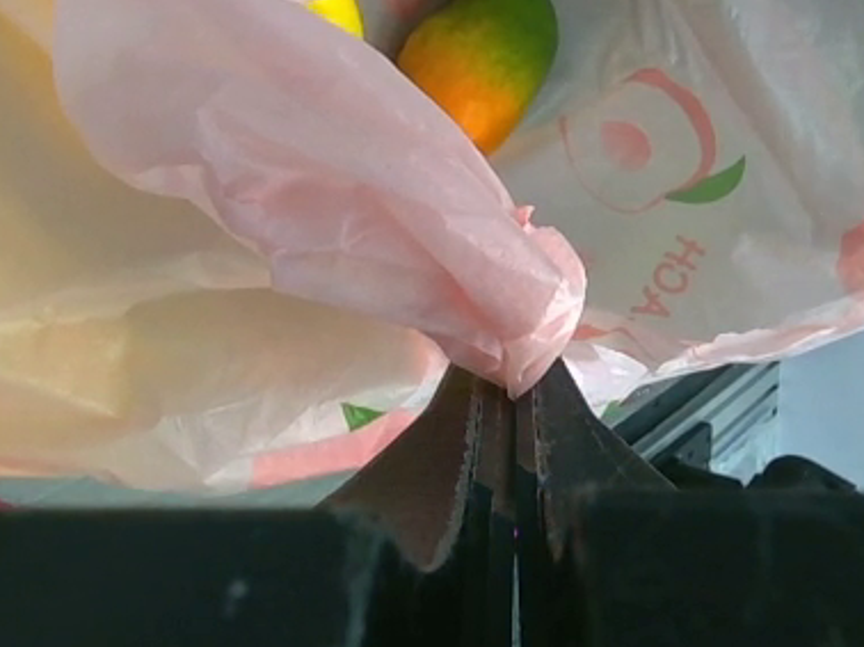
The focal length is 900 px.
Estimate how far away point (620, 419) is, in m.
0.700
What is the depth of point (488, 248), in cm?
11.1
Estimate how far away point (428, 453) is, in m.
0.094
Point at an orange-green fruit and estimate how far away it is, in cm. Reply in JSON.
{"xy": [478, 56], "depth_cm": 40.3}
